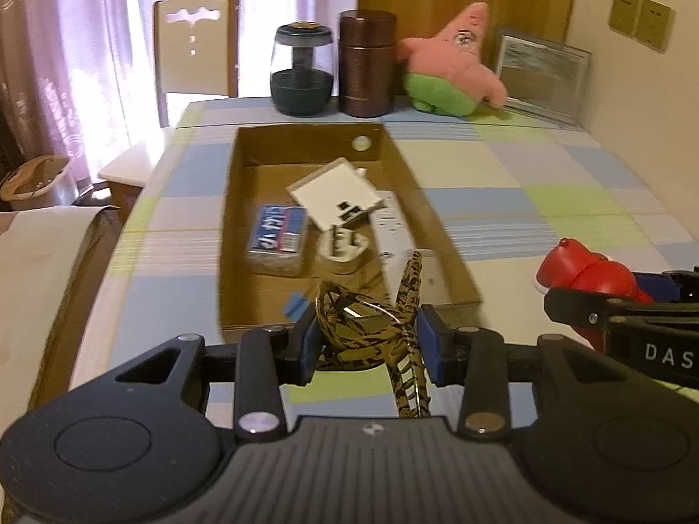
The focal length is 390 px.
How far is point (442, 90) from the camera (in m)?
0.686
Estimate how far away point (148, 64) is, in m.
1.335
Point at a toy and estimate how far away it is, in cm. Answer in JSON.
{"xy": [447, 77], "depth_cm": 67.0}
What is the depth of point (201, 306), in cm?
34.8
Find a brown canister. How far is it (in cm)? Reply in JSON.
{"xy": [367, 31], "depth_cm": 62.5}
